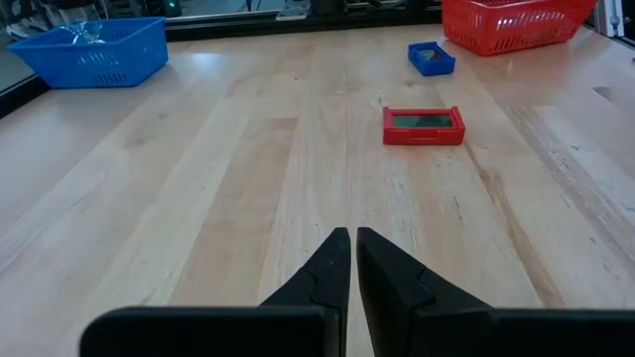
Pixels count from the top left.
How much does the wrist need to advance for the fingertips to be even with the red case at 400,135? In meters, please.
0.156 m

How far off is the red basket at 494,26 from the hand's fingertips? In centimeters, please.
35.9 cm

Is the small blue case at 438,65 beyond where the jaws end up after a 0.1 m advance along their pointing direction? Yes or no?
yes

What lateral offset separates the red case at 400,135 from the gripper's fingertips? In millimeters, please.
right by 53 mm

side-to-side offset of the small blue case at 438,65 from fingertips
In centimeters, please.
right by 11.7 cm

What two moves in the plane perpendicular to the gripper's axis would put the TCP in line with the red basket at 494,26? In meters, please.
right by 0.182 m / up by 0.097 m

